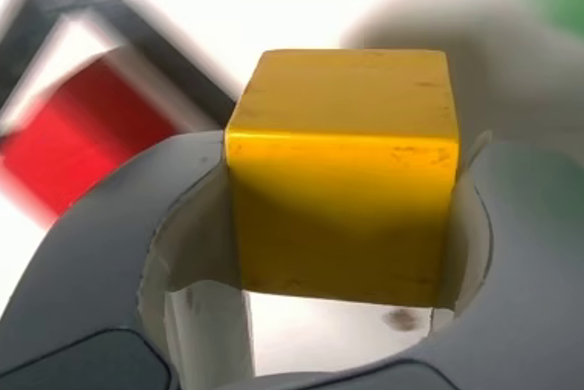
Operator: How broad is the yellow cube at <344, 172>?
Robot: around 38 millimetres
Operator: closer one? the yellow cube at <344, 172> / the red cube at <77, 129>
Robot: the yellow cube
